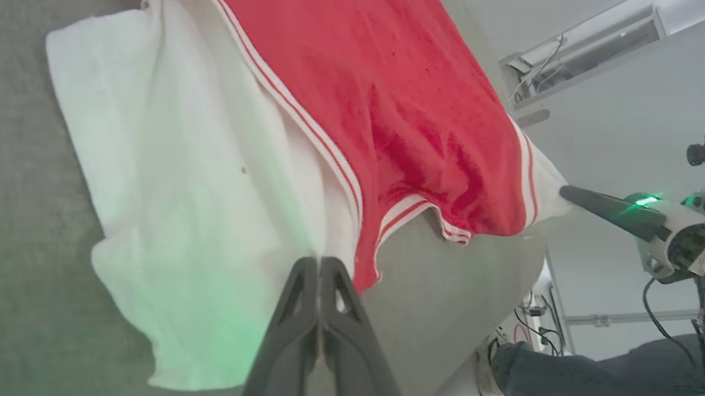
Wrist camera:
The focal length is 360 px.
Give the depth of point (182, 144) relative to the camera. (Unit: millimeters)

136mm

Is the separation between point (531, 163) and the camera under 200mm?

nope

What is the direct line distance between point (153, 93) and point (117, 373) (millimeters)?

111mm

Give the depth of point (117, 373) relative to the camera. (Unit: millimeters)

124mm

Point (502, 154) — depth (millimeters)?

330mm

